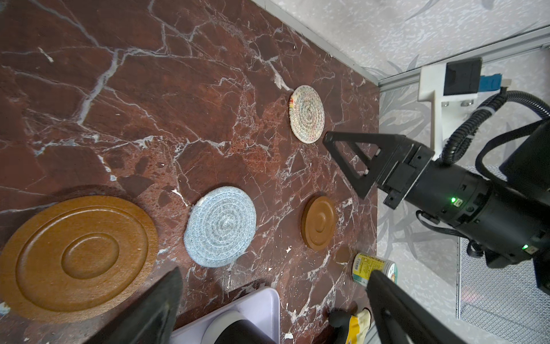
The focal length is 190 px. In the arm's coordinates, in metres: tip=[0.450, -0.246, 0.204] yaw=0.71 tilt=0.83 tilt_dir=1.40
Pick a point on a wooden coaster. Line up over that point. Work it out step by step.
Wooden coaster: pixel (79, 256)
Where the gripper would land: (171, 219)
Gap right in the picture ≈ -0.080 m
Gap up in the picture ≈ -0.021 m
Picture right, in the arm's axes = (cos(yaw), sin(yaw)) = (cos(0.71), sin(0.71)) = (0.758, 0.652)
Picture up, in the arm's axes = (-sin(yaw), cos(yaw)) = (-0.652, 0.758)
Move = gap right · picture right + gap up · picture up = -0.080 · (0.758, 0.652) + (-0.021) · (-0.652, 0.758) = (-0.047, -0.068) m
New position = tip + move = (0.450, -0.246) + (-0.047, -0.068) = (0.403, -0.314) m
Length of the move = √((-0.047)² + (-0.068)²) = 0.083 m
Lined up to begin with (within 0.02 m)? 0.083 ≥ 0.02, so no
